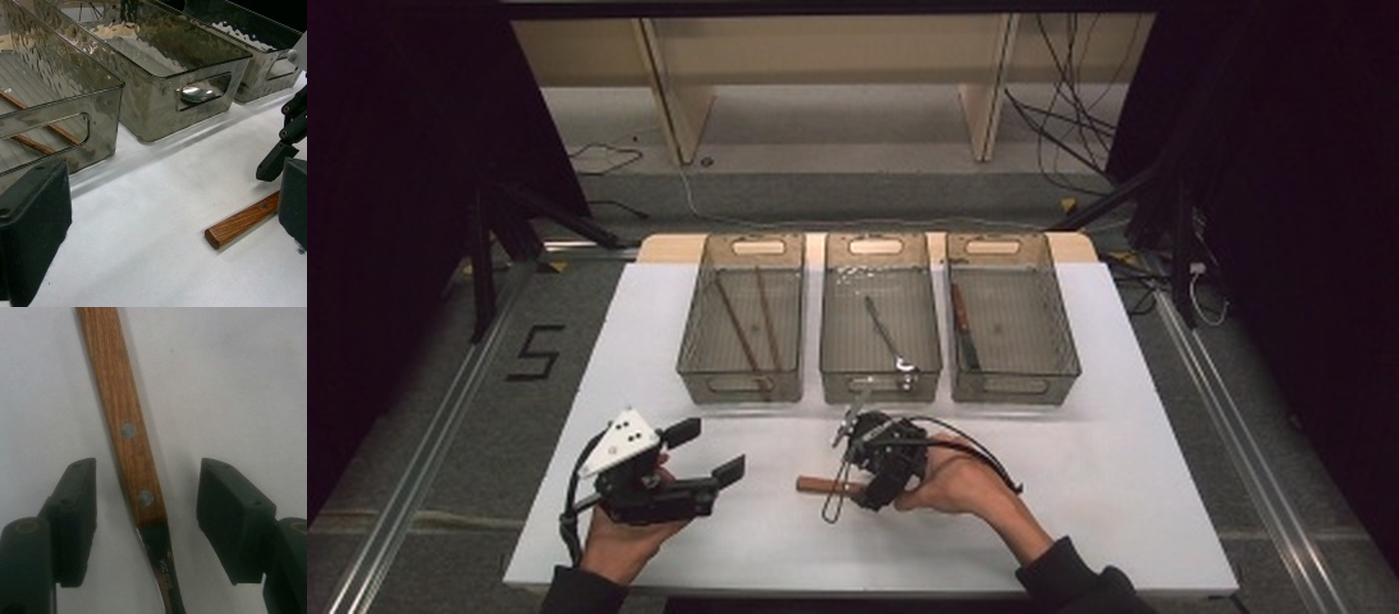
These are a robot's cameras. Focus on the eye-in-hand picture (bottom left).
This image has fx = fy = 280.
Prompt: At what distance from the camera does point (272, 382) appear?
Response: About 12.1 cm.

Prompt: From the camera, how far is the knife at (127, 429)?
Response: Around 10.7 cm.

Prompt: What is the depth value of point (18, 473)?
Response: 11.3 cm.

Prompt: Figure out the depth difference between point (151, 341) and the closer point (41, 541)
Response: 6.0 cm, approximately.

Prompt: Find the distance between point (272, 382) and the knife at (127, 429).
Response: It comes to 6.4 cm.

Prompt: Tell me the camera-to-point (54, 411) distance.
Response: About 11.5 cm.

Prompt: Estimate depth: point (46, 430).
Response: It's roughly 11.4 cm from the lens.

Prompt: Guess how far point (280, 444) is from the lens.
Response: I'd estimate 12.0 cm.

